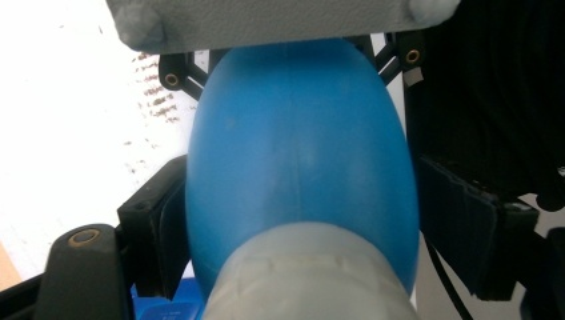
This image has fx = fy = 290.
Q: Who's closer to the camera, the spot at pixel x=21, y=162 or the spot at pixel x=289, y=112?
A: That would be the spot at pixel x=289, y=112.
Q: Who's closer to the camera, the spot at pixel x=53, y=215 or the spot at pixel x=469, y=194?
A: That would be the spot at pixel x=469, y=194.
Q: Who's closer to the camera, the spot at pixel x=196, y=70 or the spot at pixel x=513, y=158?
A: That would be the spot at pixel x=196, y=70.
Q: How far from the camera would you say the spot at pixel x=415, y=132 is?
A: Depth: 42.5 centimetres.
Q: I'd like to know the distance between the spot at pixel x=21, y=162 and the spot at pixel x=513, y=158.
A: Around 60.3 centimetres, point to point.
